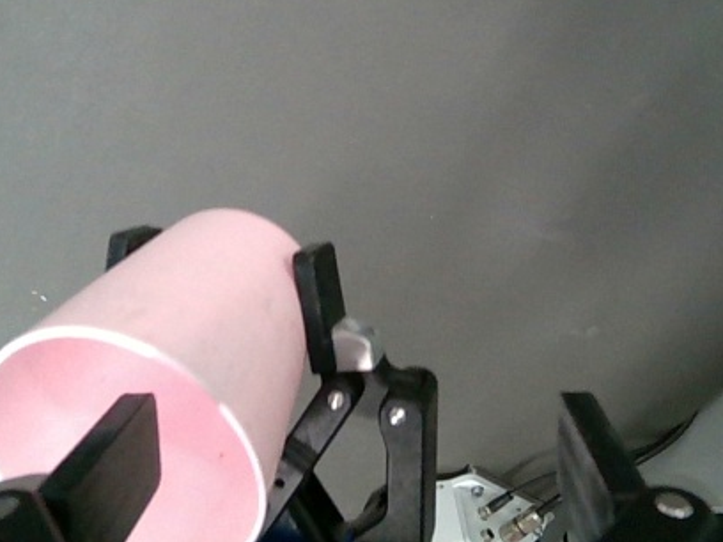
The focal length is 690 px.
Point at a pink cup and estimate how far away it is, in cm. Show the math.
Location: (192, 323)
Opposite edges: (7, 343), (290, 420)
Size in the image = √((290 - 7)² + (420 - 343)²) = 293 px
Real size ≈ 7.7 cm
Distance from the camera = focal length · real size / size in the image = 690 · 7.7 / 293 = 18.1 cm
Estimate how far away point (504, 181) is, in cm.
64.9
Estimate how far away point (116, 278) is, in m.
0.190
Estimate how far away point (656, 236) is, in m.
0.692
